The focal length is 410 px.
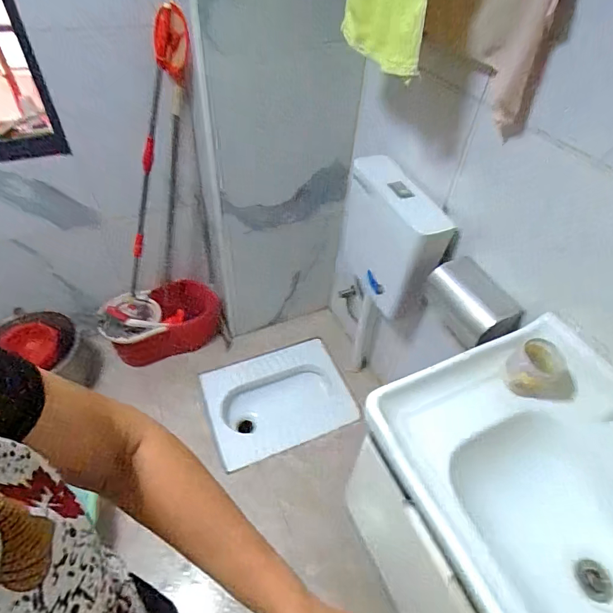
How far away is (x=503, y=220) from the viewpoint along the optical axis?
3.292ft

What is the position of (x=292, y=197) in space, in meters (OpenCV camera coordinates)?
(-0.053, -0.428, 1.579)

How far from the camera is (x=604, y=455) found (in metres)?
0.759

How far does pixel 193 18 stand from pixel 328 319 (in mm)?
1260

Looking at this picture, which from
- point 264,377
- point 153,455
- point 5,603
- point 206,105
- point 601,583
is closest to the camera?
point 5,603

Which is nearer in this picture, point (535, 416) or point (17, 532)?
point (17, 532)

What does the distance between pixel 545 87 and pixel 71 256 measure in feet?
4.757

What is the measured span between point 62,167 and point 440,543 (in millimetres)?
1403

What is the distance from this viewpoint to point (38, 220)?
1310 mm

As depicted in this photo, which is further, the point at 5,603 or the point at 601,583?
the point at 601,583

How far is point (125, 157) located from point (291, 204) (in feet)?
1.909

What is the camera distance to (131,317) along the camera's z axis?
5.221 feet

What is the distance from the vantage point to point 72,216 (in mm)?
1352

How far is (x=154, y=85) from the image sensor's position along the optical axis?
1160 millimetres

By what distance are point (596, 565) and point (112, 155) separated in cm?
158.5

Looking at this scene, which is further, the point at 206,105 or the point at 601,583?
the point at 206,105

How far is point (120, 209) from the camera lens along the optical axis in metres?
1.378

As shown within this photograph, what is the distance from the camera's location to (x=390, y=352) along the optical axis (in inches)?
70.24

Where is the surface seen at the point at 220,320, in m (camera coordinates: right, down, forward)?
(-0.372, 0.061, 1.771)

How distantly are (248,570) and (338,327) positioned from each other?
1520 mm

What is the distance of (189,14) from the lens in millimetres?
956

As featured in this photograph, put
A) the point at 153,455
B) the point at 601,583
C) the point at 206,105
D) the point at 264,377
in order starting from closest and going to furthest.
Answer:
the point at 153,455
the point at 601,583
the point at 206,105
the point at 264,377

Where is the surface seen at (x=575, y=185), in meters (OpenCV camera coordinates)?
(0.570, -0.256, 0.841)
